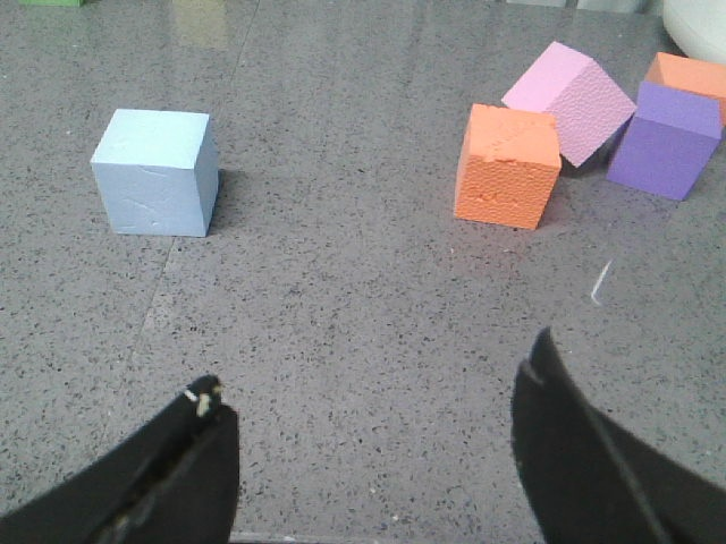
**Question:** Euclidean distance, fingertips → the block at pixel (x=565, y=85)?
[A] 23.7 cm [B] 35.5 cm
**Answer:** B

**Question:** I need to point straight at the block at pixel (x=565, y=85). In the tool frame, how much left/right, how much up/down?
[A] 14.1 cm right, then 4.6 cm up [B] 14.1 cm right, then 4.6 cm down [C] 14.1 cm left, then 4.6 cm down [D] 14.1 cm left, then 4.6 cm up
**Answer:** A

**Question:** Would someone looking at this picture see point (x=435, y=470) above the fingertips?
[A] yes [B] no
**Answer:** B

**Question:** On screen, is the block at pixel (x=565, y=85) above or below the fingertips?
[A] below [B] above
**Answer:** B

